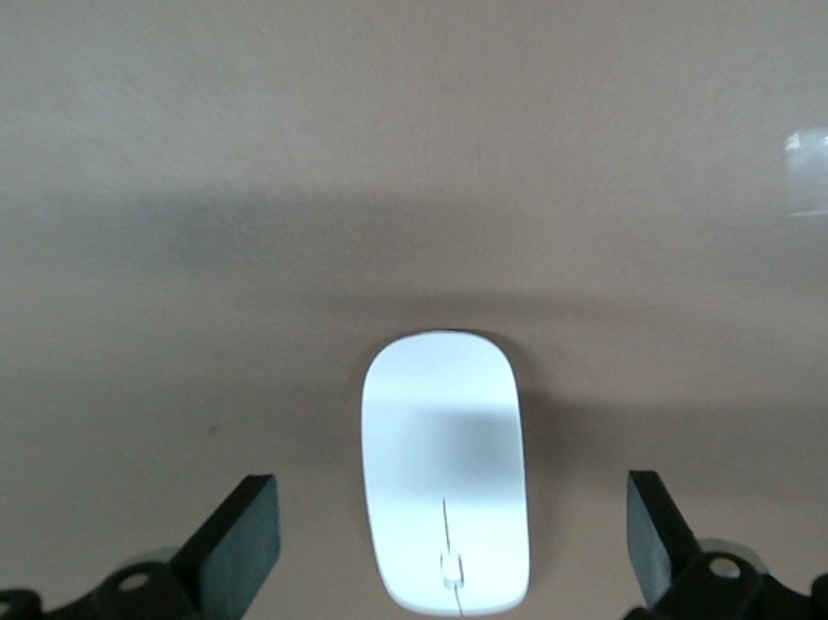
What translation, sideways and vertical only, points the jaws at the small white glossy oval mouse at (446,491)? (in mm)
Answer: 8 left and 34 down
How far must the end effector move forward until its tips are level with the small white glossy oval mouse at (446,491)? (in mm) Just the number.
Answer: 64
